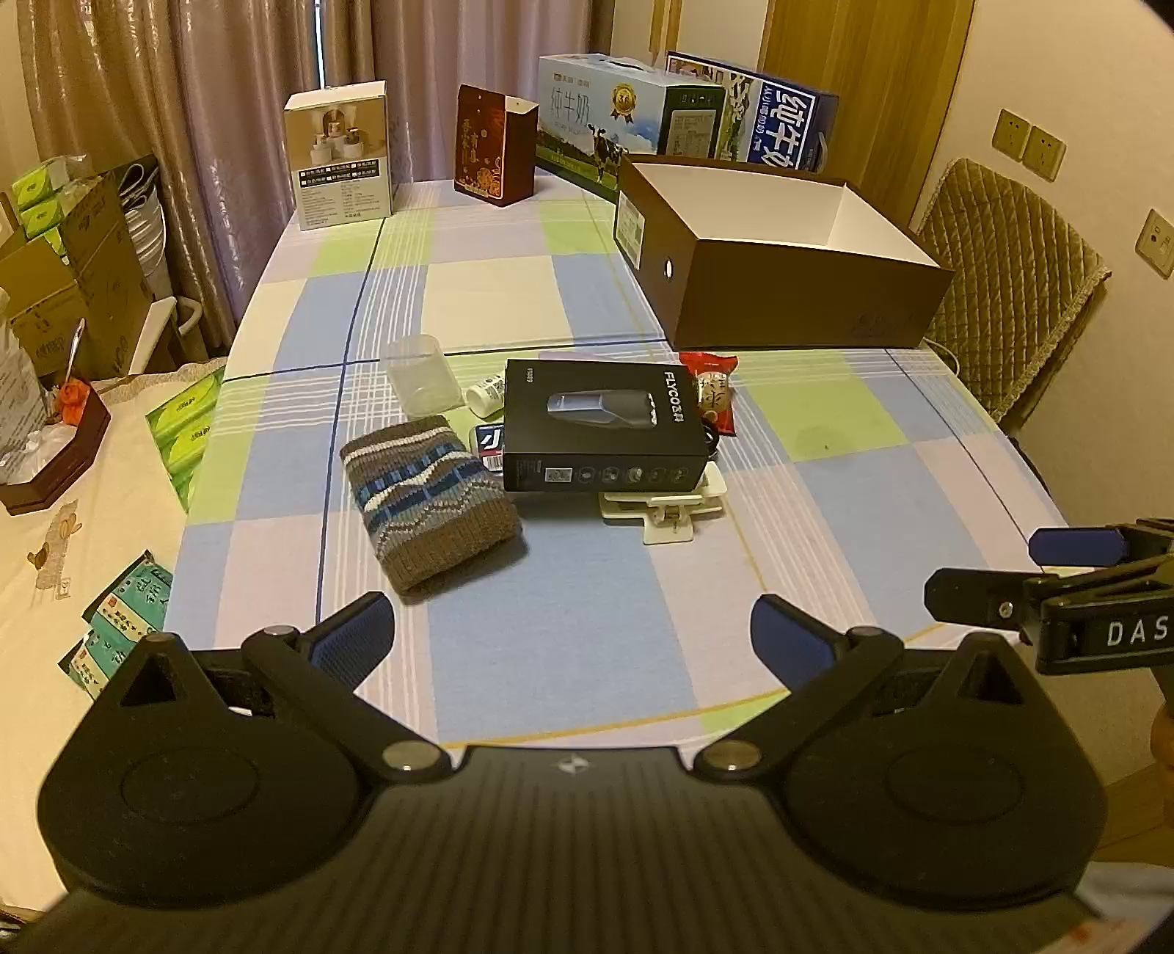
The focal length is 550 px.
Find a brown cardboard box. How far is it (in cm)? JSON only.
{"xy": [739, 253], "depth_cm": 44.1}
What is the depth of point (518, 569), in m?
0.35
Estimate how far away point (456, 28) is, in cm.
112.0
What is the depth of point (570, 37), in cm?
122.7
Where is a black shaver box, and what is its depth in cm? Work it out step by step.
Pixel: (585, 425)
Opposite edges: (505, 424), (702, 427)
Span in the image = √((702 - 505)² + (427 - 424)²) = 197 px
Physical span ≈ 12.4 cm
Distance = focal length × physical span / span in the image = 550 × 12.4 / 197 = 34.6 cm
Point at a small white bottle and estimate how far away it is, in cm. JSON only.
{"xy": [486, 395], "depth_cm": 42.5}
